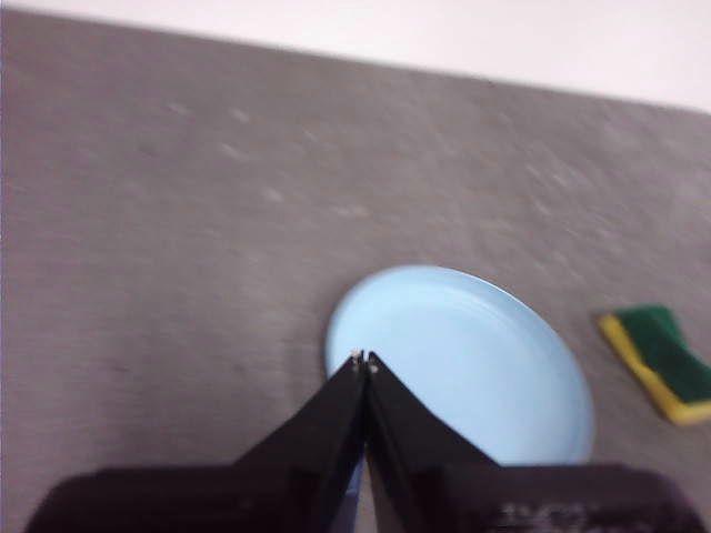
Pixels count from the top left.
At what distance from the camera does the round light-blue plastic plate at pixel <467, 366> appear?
39.1 centimetres
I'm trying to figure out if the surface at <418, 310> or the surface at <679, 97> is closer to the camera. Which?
The surface at <418, 310>
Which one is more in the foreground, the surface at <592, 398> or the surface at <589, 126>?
The surface at <592, 398>
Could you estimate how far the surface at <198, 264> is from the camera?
39.5 centimetres
